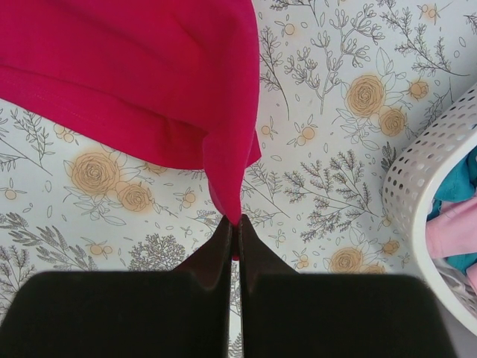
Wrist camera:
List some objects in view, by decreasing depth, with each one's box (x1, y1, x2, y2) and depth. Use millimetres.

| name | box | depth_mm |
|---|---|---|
| teal cloth | [446, 253, 477, 274] | 297 |
| teal cloth | [427, 200, 442, 221] | 267 |
| pink cloth | [426, 197, 477, 258] | 263 |
| pink cloth | [440, 201, 460, 213] | 262 |
| white laundry basket | [382, 84, 477, 336] | 247 |
| teal cloth | [435, 157, 477, 203] | 242 |

